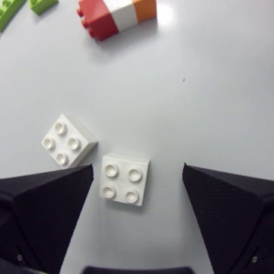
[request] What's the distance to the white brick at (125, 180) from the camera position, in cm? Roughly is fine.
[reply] 11
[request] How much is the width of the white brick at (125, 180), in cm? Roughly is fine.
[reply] 3
